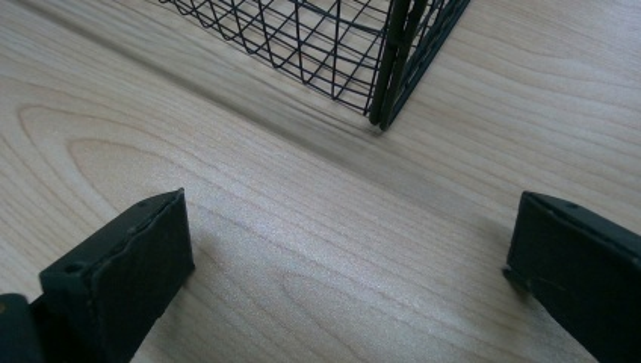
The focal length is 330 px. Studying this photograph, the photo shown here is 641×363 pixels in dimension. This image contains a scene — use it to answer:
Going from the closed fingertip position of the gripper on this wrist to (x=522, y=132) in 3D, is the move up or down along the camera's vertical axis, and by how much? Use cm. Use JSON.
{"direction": "up", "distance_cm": 2.4}

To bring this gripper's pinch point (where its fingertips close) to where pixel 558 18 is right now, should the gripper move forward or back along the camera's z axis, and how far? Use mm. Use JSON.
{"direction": "forward", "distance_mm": 32}

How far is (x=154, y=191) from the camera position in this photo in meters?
0.106

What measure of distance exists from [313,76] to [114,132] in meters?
0.074

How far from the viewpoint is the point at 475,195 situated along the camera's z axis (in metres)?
0.106

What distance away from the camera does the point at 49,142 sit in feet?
0.372

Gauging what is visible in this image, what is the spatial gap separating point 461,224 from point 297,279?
0.053 m

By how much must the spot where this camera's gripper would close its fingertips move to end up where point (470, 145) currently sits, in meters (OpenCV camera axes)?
(0.044, -0.019, 0.002)

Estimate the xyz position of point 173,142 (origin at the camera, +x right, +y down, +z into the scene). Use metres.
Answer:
(-0.051, -0.013, 0.114)

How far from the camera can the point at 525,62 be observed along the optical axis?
132 mm

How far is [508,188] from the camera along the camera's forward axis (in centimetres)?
10.8

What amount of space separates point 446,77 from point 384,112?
4.0cm

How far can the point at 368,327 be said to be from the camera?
8.9 cm

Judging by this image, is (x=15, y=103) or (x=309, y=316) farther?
(x=15, y=103)

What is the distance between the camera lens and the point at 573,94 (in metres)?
0.125

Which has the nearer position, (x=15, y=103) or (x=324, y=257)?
(x=324, y=257)

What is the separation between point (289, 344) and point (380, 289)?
29 mm

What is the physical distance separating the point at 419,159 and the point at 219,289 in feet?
0.247

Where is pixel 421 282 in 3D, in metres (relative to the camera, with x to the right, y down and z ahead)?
(0.029, 0.029, 0.094)

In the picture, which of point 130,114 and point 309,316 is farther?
point 130,114

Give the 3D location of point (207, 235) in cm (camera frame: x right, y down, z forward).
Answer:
(-3.4, 1.6, 9.9)

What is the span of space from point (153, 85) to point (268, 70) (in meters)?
0.044

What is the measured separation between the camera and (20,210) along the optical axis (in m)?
0.102

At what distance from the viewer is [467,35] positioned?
14.0 cm

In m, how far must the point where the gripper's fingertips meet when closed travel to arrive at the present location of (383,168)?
0.016
